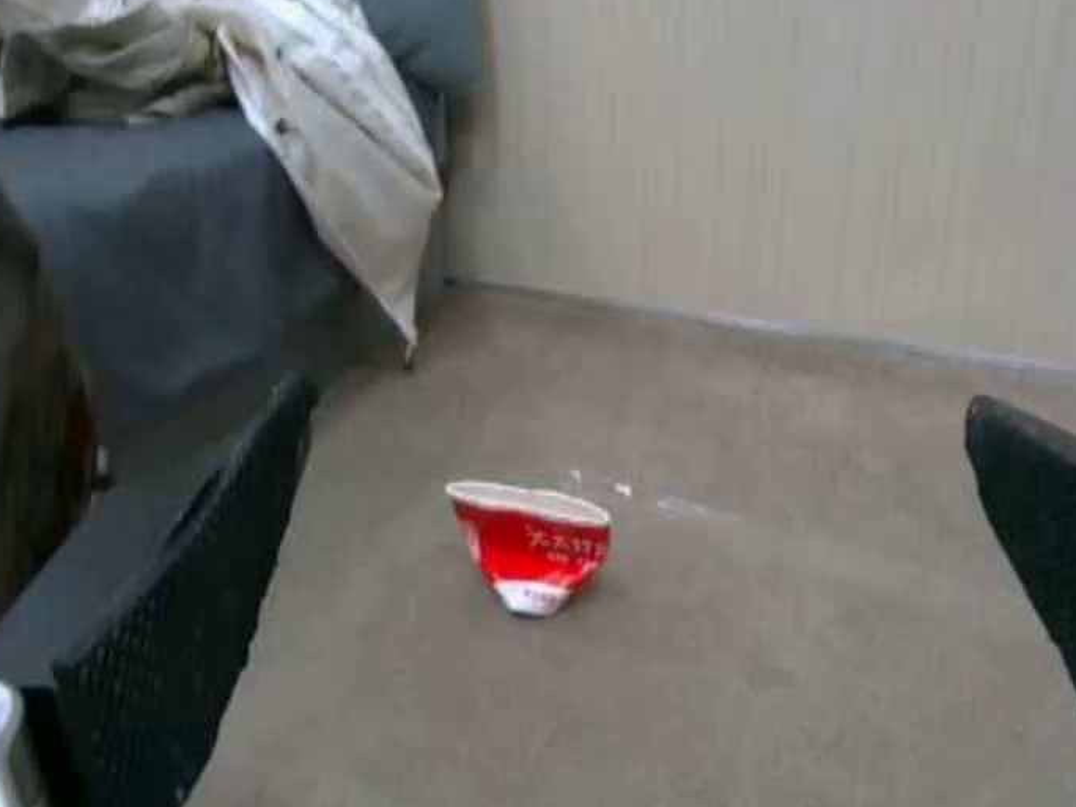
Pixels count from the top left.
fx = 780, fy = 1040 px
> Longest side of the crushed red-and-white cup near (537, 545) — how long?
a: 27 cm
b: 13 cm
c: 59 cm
b
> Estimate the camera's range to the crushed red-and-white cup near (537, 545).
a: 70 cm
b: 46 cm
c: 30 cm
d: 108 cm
a
